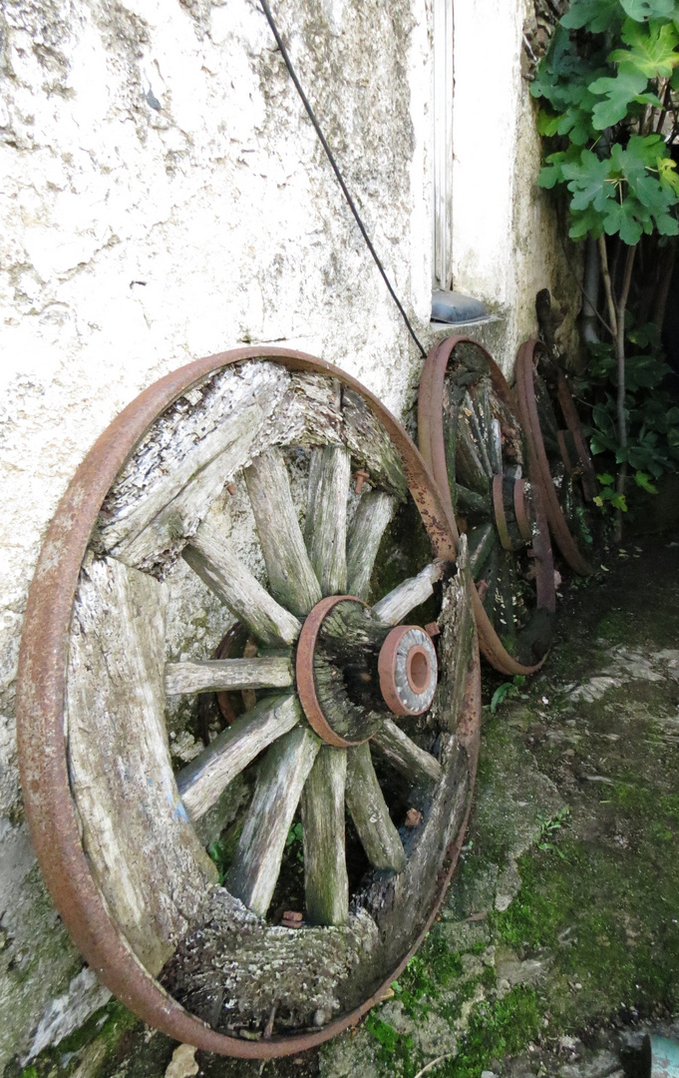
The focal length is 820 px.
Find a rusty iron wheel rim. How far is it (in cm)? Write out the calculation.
Pixel: (50, 708)
Edge pixels: (147, 1020), (194, 362)
Span in the image = √((194 − 147)² + (1020 − 362)²) = 660 px
Physical span ≈ 98.6 cm
Distance from the camera = focal length × physical span ÷ span in the image = 820 × 98.6 ÷ 660 = 122.5 cm
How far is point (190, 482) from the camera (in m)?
1.465
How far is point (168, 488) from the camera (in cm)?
141.3
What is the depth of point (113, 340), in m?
1.492
